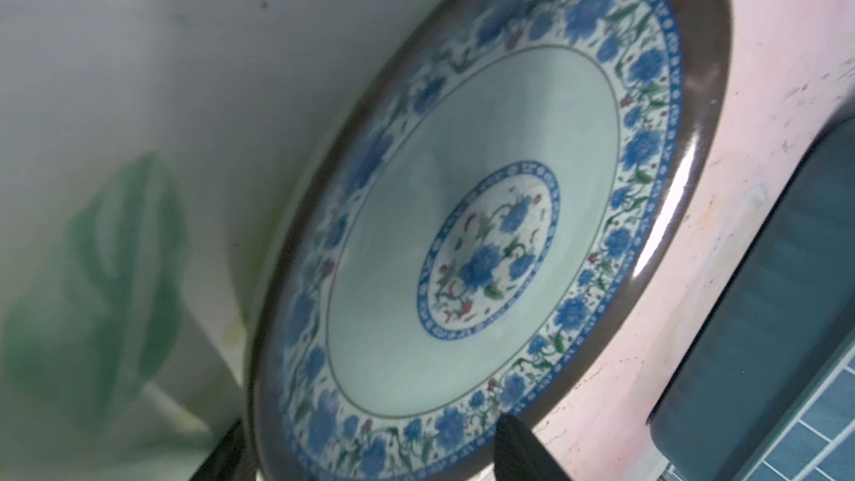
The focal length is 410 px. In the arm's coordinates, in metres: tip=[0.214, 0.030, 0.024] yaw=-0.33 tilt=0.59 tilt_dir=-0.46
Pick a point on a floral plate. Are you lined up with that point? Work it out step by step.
Floral plate: at (496, 193)
Spot straight below the gripper: (358, 380)
Offset right in the picture ~ 0.041 m
Offset up in the picture ~ 0.038 m
Picture right, in the arm's axes = (cos(yaw), sin(yaw)) = (cos(-0.33), sin(-0.33)) = (0.946, -0.324)
Picture up, in the arm's axes = (-sin(yaw), cos(yaw)) = (0.324, 0.946)
Move = offset right * picture right + offset up * picture up = 0.041 * (0.946, -0.324) + 0.038 * (0.324, 0.946) = (0.051, 0.023) m
Target = tip + move = (0.214, 0.030) + (0.051, 0.023) = (0.265, 0.053) m
Length of the move = sqrt(0.051**2 + 0.023**2) = 0.056 m
Lined up (within 0.02 m)? 0.056 >= 0.02, so no
